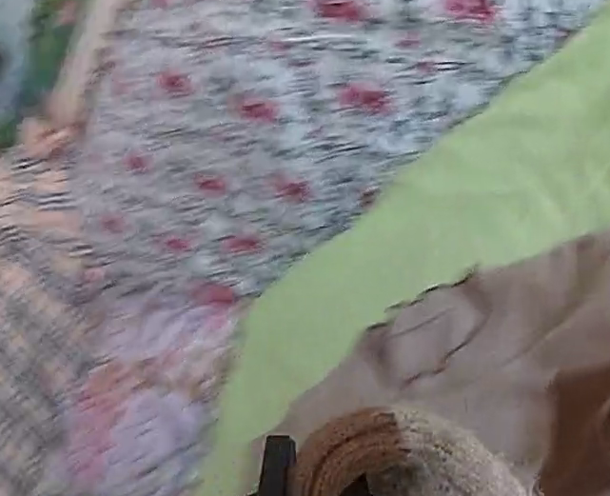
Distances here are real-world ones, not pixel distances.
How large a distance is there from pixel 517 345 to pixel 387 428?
29.0 centimetres

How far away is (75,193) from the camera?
2.882ft

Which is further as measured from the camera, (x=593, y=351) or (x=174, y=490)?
(x=174, y=490)

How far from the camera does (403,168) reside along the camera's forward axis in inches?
23.81

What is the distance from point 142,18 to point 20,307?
0.482 meters

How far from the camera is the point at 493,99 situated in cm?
51.6

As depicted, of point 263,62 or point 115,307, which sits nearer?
point 263,62

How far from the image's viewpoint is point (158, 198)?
761mm

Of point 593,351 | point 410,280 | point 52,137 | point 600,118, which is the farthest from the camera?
point 52,137

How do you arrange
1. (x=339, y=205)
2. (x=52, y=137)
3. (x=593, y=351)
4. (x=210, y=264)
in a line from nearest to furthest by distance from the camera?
(x=593, y=351)
(x=339, y=205)
(x=210, y=264)
(x=52, y=137)

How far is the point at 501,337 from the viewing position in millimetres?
386

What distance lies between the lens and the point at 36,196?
37.10 inches

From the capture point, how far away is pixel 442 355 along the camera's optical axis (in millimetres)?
429

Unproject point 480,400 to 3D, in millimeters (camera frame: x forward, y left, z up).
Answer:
(360, -114, -97)

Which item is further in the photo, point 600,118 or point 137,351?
point 137,351

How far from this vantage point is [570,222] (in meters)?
0.382

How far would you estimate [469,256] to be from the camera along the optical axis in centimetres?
46.5

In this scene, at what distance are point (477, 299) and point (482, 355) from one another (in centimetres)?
5.1

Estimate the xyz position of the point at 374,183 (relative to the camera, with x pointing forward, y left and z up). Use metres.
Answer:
(0.635, -0.075, 0.071)

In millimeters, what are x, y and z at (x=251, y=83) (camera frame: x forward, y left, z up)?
(592, 55, 171)

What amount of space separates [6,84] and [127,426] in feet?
2.433

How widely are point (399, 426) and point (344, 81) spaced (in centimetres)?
49.7

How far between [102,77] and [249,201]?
250 mm
